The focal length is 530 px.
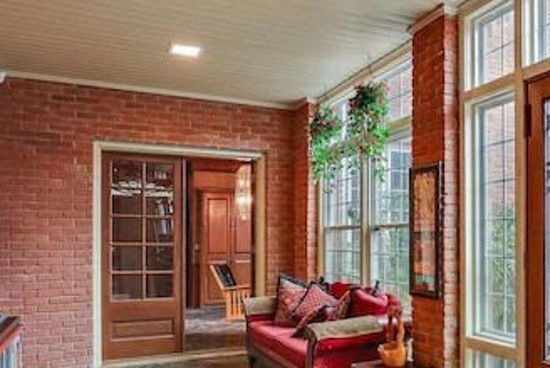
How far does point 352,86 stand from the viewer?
563cm

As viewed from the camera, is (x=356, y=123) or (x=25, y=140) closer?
(x=356, y=123)

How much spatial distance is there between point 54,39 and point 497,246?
3.90 metres

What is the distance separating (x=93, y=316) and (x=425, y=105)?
4119mm

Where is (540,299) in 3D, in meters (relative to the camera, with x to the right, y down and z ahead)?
(1.56, 0.67, 2.87)

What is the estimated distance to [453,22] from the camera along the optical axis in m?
3.77

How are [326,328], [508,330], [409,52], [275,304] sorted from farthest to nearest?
[275,304] > [409,52] > [326,328] > [508,330]

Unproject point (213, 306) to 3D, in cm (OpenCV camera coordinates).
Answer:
(-122, 256, 1120)

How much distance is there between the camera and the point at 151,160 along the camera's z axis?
6356mm

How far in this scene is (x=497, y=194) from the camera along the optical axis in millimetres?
3457

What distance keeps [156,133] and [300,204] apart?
178cm

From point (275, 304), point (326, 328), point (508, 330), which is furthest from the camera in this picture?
point (275, 304)

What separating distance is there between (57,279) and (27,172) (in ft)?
3.62

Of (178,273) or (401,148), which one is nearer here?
(401,148)

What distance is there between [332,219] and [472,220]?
107 inches

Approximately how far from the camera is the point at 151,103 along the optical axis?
20.6 feet

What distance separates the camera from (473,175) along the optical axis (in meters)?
3.59

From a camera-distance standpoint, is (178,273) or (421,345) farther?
(178,273)

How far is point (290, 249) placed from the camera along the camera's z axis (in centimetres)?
667

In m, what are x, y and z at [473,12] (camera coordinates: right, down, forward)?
(1.37, -1.17, 3.63)

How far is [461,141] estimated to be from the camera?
3632 millimetres

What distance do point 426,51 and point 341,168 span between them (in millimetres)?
2070

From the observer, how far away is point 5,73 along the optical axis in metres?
5.86
